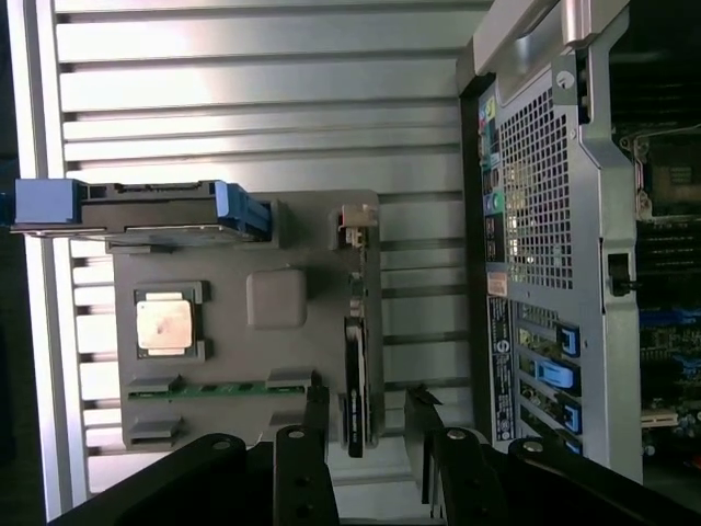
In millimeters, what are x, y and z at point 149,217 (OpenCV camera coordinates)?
(-95, -24, 203)

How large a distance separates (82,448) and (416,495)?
288mm

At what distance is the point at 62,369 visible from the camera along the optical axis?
0.360 metres

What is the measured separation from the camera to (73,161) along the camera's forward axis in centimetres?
35.6

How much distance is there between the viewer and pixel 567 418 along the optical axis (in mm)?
233

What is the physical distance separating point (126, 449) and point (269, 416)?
0.112 metres

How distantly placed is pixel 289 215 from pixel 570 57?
22.3cm

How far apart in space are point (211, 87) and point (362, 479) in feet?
1.165

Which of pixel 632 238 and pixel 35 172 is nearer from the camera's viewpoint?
pixel 632 238

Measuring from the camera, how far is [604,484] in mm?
82

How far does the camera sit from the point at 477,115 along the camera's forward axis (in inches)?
13.48

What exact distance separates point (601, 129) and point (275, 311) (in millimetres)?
185

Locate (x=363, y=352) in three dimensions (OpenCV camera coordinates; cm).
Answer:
(0.9, 5.5, 28.2)

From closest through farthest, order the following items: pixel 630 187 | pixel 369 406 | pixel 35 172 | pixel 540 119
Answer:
pixel 630 187 → pixel 540 119 → pixel 369 406 → pixel 35 172

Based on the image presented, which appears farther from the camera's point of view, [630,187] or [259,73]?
[259,73]

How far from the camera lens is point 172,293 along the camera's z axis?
34.0 centimetres

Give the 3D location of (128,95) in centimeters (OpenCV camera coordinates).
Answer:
(-18.4, -14.3, 35.5)

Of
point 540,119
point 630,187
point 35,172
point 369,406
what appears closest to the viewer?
point 630,187

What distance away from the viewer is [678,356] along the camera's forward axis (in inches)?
13.93

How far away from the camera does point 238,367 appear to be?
35.6 cm

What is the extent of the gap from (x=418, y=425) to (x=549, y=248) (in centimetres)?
16.7

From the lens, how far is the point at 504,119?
0.976 feet
